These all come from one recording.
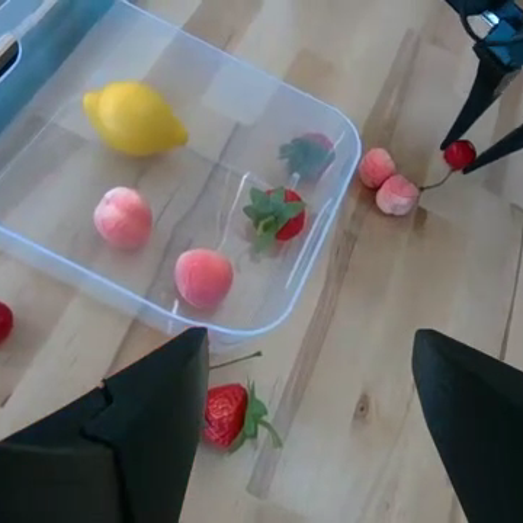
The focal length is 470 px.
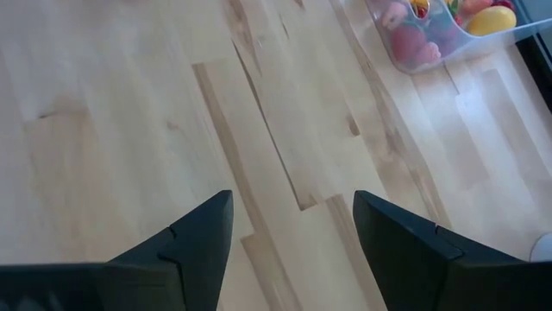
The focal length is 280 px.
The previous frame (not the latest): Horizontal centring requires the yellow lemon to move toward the right.
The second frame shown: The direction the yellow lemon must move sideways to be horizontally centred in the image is left.
